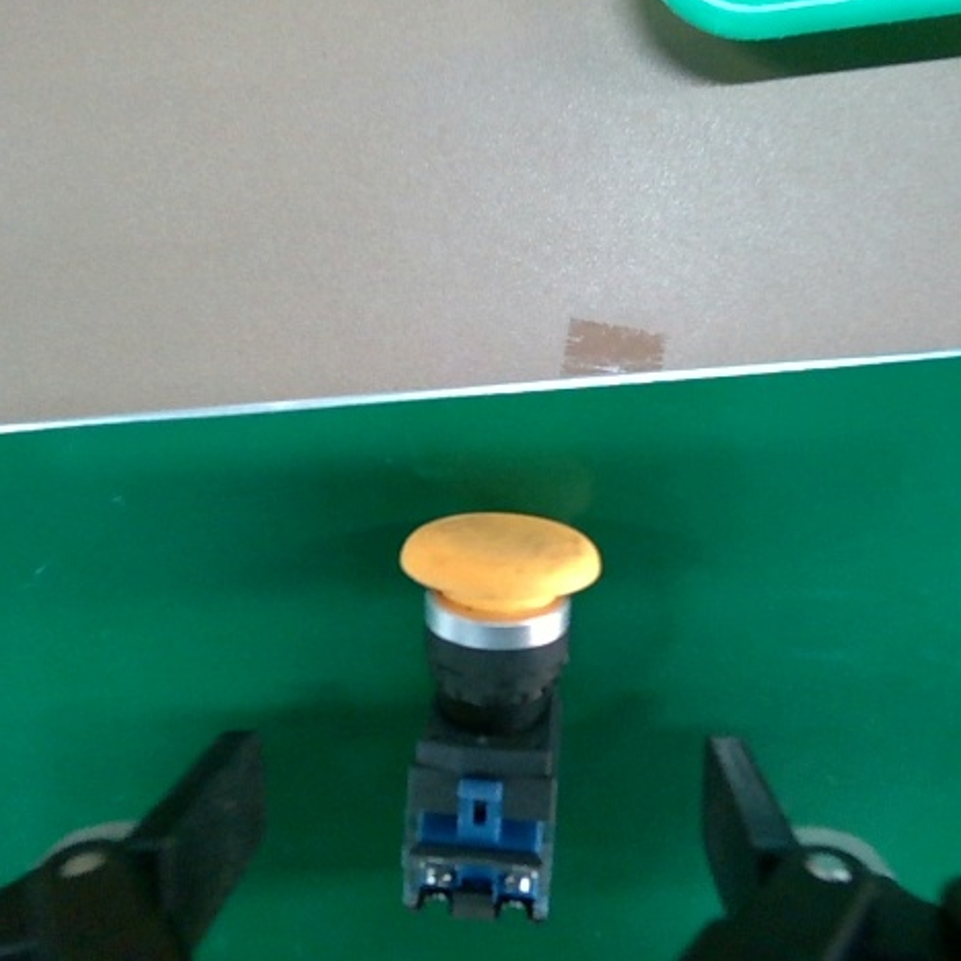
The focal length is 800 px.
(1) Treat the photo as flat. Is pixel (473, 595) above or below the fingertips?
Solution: above
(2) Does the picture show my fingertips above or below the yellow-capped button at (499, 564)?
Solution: below
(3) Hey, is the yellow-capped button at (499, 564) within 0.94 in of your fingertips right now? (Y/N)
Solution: N
